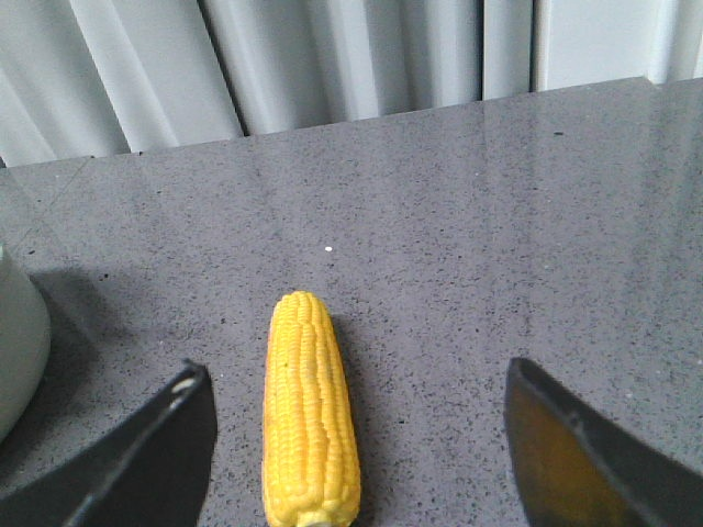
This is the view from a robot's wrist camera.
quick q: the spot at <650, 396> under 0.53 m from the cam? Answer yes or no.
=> Yes.
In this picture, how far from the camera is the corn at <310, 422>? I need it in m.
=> 0.277 m.
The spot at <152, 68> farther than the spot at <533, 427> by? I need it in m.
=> 0.529 m.
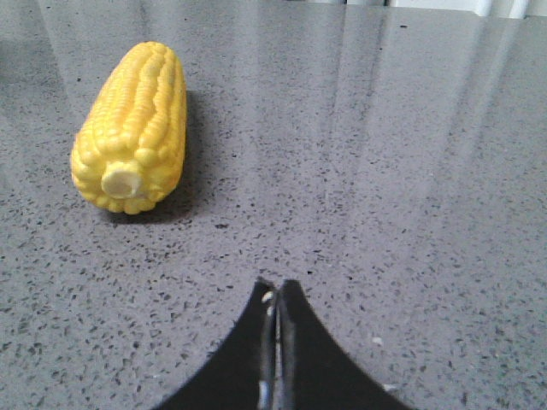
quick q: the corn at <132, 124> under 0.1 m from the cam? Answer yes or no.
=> No.
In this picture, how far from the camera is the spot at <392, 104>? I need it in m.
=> 0.334 m.
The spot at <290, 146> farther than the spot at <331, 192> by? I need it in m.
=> 0.039 m.
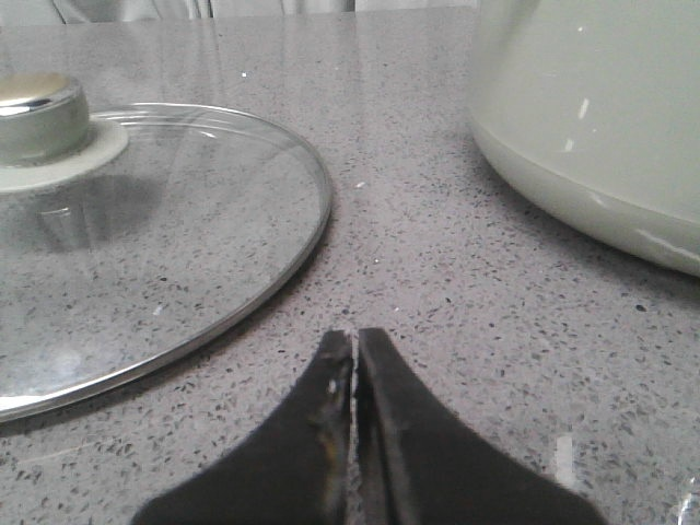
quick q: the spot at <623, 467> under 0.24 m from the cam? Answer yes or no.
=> Yes.
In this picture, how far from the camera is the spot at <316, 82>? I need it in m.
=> 0.410 m.
